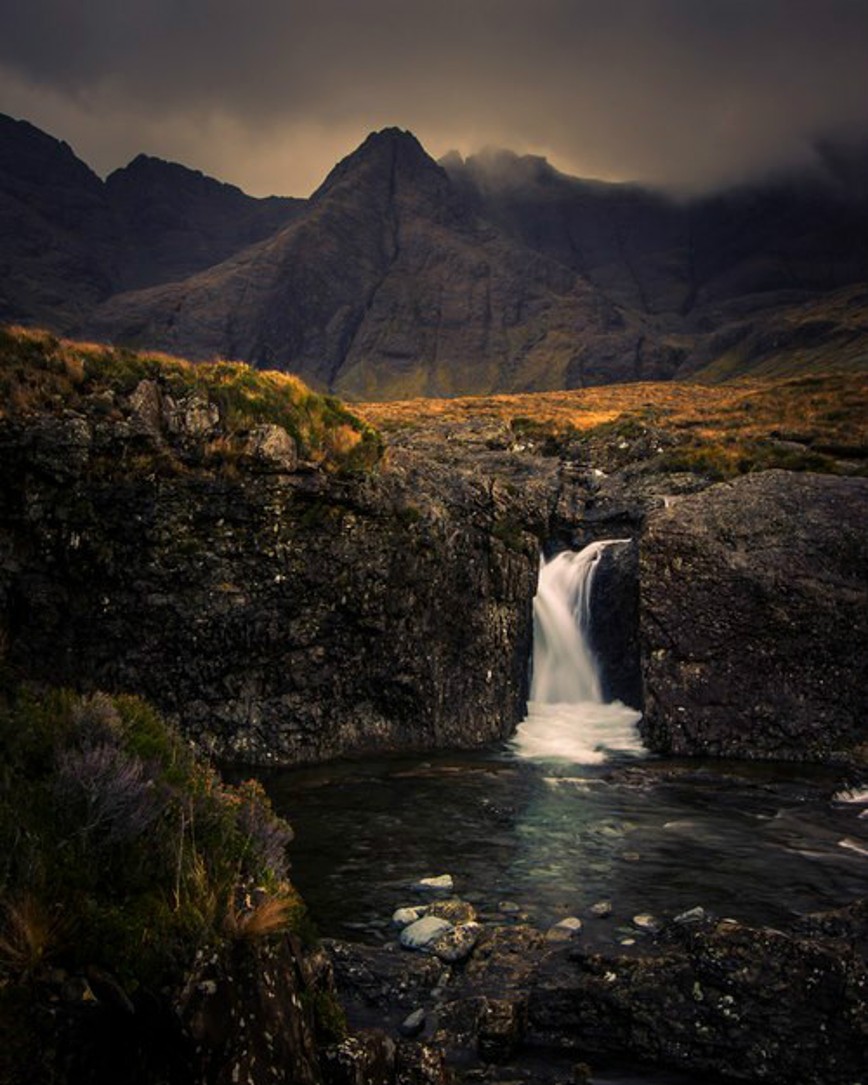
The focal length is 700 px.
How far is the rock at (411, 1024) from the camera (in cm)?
681.6
